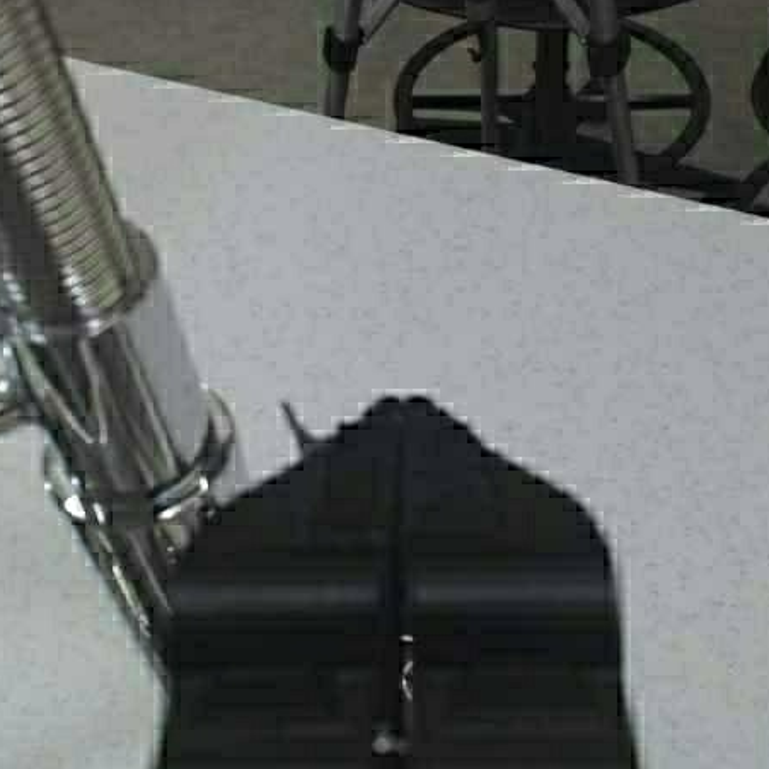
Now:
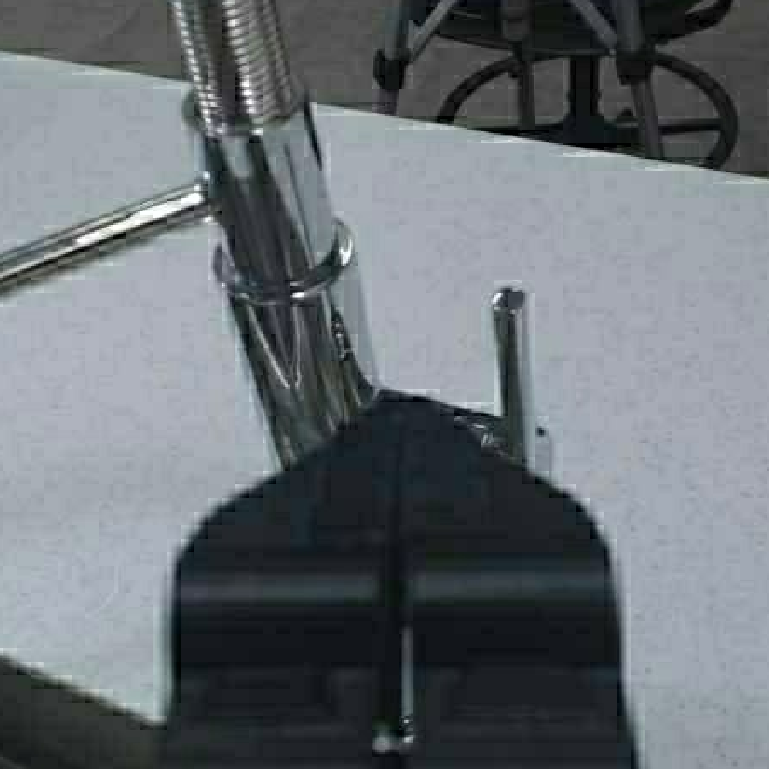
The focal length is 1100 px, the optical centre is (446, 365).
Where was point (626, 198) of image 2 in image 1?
[595, 230]
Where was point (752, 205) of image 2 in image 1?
[735, 244]
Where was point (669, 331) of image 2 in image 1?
[638, 396]
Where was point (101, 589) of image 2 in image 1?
out of view
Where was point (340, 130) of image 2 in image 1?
[279, 132]
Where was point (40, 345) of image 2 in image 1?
out of view
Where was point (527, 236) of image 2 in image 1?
[483, 271]
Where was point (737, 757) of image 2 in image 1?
out of view
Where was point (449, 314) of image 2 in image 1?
[391, 365]
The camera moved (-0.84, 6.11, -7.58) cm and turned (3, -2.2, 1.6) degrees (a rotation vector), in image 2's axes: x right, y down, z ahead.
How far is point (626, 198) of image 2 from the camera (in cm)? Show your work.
Same point in image 1: (595, 230)
Lens distortion: small
With the camera's turn undone = (595, 230) rotated by (-3, 2.2, -1.6) degrees = (634, 283)
Parallax in y = 283 - 198 = 85 px
Pixels from centre = 283 - 365 = -82 px
Depth = (focal length * move down - pixels from centre * move ahead) / parallax = (1100 * 6.11 - (-82) * (-7.58)) / 85 = (6721 - 621.56) / 85 = 6099.44 / 85 = 71.8 cm
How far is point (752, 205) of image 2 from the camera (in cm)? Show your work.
Same point in image 1: (735, 244)
Lens distortion: small
With the camera's turn undone = (735, 244) rotated by (-3, 2.2, -1.6) degrees = (776, 292)
Parallax in y = 292 - 205 = 87 px
Pixels from centre = 292 - 365 = -73 px
Depth = (focal length * move down - pixels from centre * move ahead) / parallax = (1100 * 6.11 - (-73) * (-7.58)) / 87 = (6721 - 553.34) / 87 = 6167.66 / 87 = 70.9 cm
